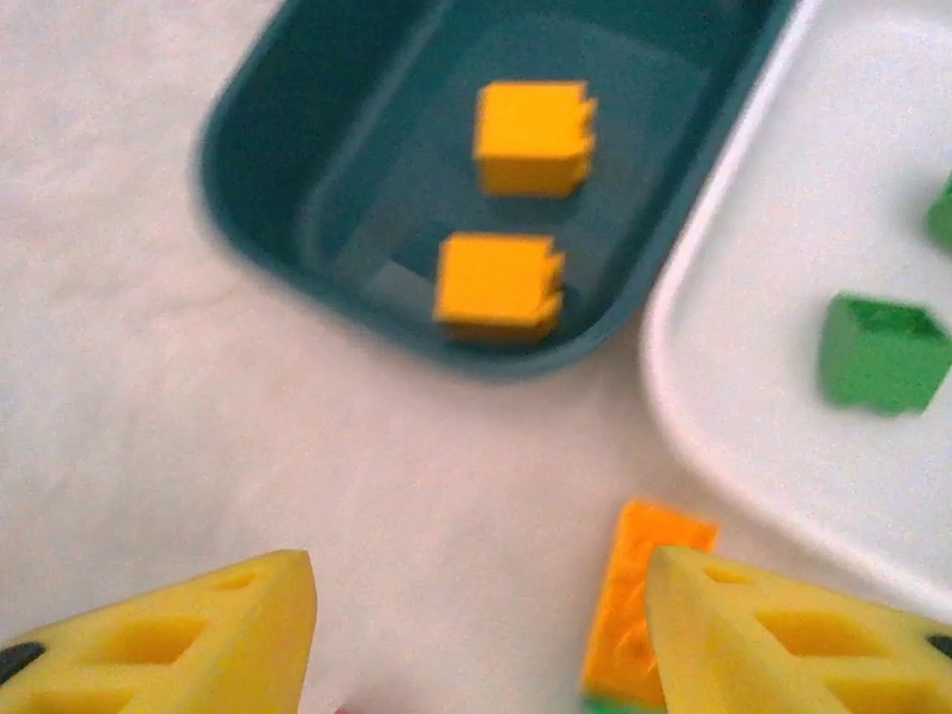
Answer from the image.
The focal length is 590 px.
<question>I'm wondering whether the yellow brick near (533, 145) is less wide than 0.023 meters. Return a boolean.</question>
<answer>False</answer>
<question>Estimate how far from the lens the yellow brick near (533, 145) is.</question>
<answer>The yellow brick near (533, 145) has a depth from the camera of 0.229 meters.</answer>
